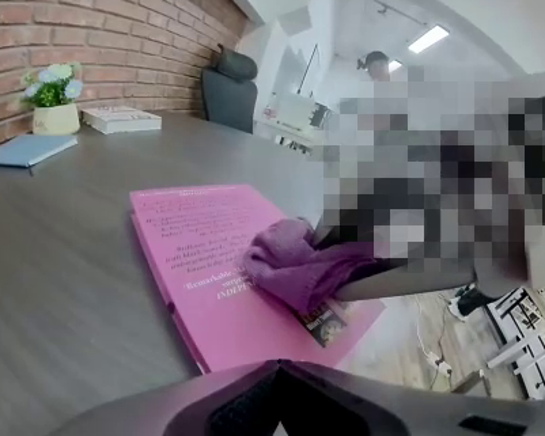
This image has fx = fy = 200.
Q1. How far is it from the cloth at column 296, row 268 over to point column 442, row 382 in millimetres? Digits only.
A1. 1752

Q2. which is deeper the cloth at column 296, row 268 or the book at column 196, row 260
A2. book

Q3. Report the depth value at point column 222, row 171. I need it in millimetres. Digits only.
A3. 401

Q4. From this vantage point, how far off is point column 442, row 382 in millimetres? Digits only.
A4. 879

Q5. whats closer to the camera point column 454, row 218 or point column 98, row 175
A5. point column 454, row 218

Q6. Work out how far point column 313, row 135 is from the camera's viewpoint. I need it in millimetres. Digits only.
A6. 1675

